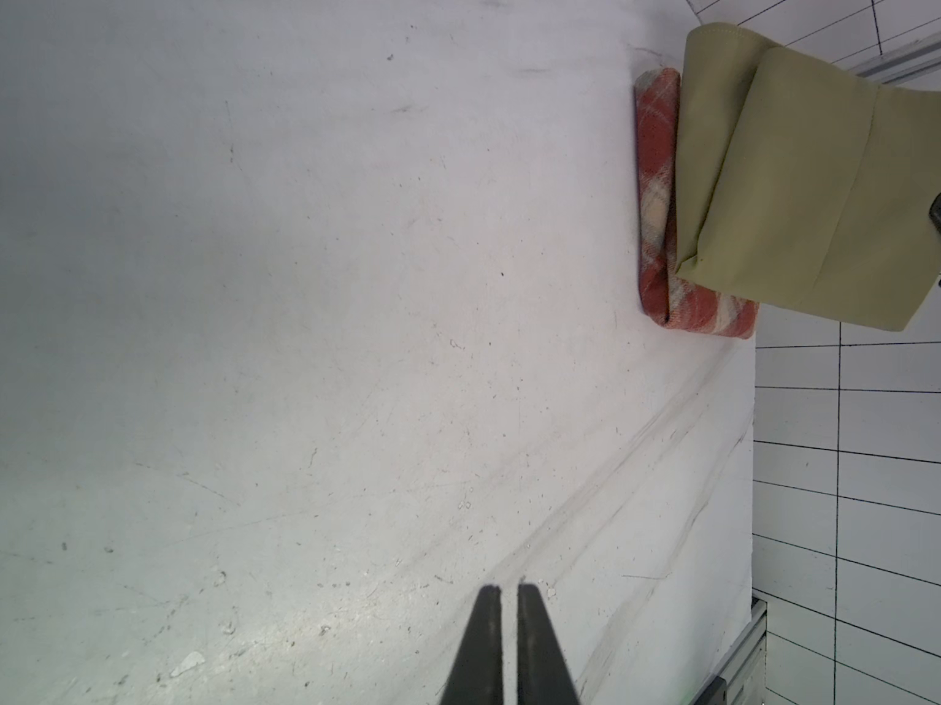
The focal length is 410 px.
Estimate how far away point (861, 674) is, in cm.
58.1
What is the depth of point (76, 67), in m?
0.127
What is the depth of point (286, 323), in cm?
17.0
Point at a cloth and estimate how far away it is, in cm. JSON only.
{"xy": [816, 157], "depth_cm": 33.7}
